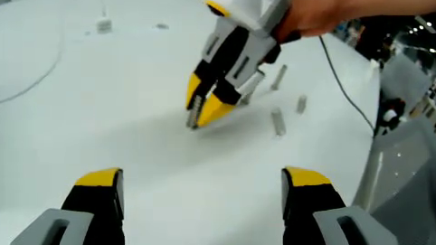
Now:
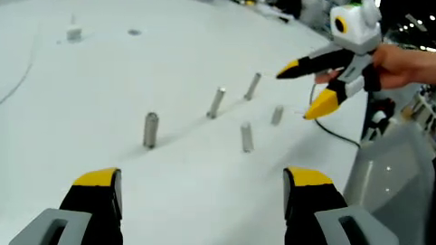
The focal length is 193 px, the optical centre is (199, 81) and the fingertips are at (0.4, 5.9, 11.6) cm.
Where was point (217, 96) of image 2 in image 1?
[248, 85]
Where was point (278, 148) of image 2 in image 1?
[304, 133]
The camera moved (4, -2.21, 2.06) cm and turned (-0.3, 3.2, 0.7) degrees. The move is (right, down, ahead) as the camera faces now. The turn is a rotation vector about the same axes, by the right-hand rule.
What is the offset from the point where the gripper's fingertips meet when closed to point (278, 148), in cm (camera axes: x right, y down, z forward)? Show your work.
In image 1: (304, 133)
Lens distortion: noticeable, but triangulation still works here
Corrected for the turn = (304, 133) rotated by (0.3, -3.2, -0.7) degrees = (291, 129)
Shift in y = 129 − 148 = -19 px
Pixels from centre = 129 − 81 = 48 px
Depth = (focal length × move down − pixels from centre × move ahead) / shift = (193 × (-2.21) − 48 × 2.06) / (-19) = (-426.53 − 98.88) / (-19) = -525.41 / (-19) = 27.7 cm
Right of the camera ≈ 12.6 cm
Down from the camera ≈ 10.8 cm
Offset = (right, down, depth) − fingertips = (12.6, 10.8, 27.7) − (0.4, 5.9, 11.6) = (12.2, 4.9, 16.1) cm
Is that point where the fingertips would close? no
